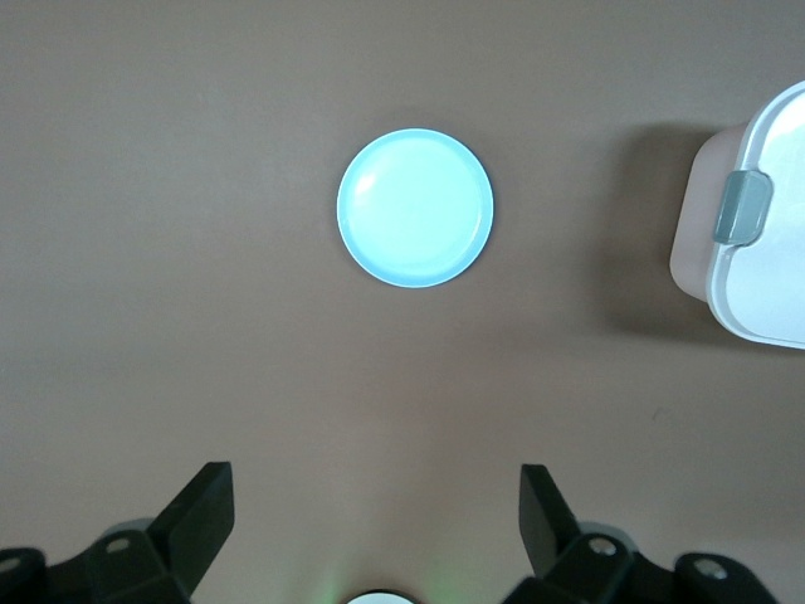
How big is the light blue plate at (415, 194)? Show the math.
Physical size ≈ 18.6 cm
Edges: (415, 128), (415, 287)
Size in pixels = 287 - 128 = 159 px
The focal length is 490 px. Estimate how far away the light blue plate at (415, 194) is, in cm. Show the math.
Distance from the camera = focal length · physical size / size in pixels = 490 · 18.6 / 159 = 57.3 cm
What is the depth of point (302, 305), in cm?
62.5
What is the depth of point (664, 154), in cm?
57.1
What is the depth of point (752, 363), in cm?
61.9
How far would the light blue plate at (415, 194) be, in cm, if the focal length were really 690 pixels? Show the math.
Distance from the camera = focal length · physical size / size in pixels = 690 · 18.6 / 159 = 80.7 cm
